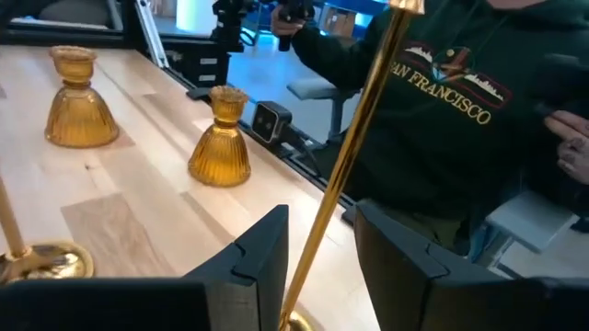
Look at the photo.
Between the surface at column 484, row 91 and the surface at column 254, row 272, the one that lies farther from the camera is the surface at column 484, row 91.
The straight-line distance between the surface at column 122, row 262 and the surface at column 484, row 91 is 63.7cm.
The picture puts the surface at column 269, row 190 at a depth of 36.6cm.
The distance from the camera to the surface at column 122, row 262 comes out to 24.0cm.
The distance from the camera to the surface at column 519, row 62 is 53.7cm.
